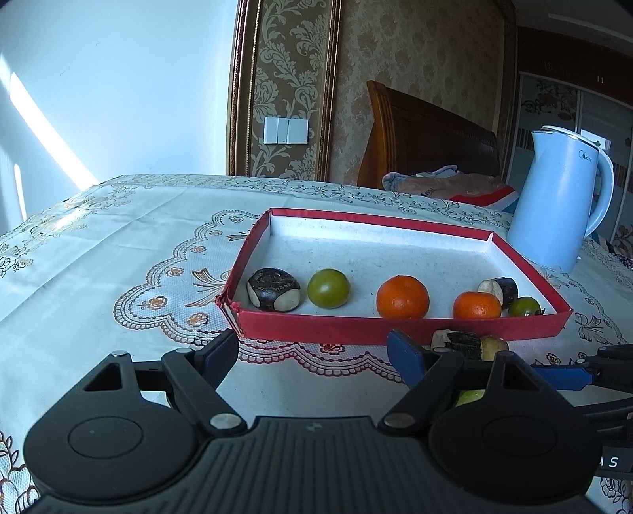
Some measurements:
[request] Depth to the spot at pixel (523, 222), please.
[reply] The spot at pixel (523, 222) sits about 16.1 inches away.
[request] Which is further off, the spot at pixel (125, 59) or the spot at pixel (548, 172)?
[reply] The spot at pixel (125, 59), by depth.
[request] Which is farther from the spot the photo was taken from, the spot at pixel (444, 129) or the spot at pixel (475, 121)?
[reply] the spot at pixel (475, 121)
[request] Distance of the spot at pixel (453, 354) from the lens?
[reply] 3.7 inches or so.
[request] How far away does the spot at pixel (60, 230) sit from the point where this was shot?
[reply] Estimated at 13.2 inches.
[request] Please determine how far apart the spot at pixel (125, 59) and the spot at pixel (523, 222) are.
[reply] Straight line: 41.2 inches.
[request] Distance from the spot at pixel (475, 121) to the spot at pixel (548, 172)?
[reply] It's about 81.3 inches.
